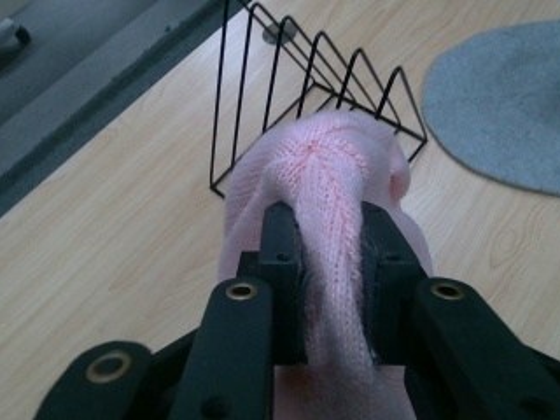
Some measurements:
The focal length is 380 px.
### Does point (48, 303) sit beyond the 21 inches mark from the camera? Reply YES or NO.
NO

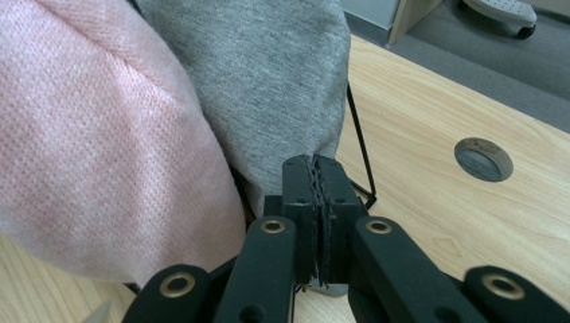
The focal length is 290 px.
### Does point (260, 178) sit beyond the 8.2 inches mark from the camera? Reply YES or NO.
NO

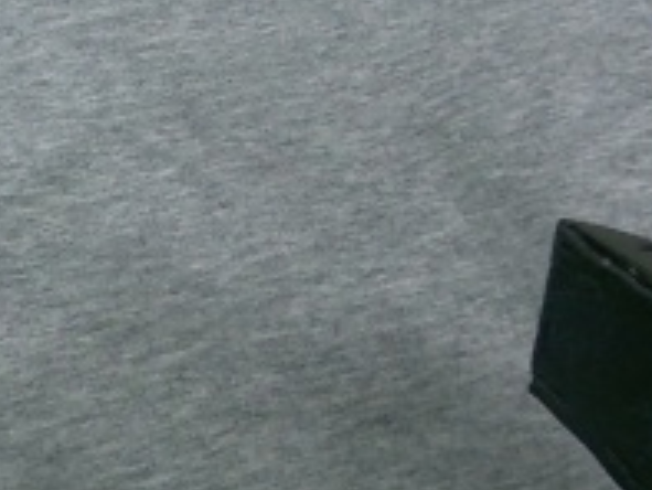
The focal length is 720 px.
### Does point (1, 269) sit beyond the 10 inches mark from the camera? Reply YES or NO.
NO

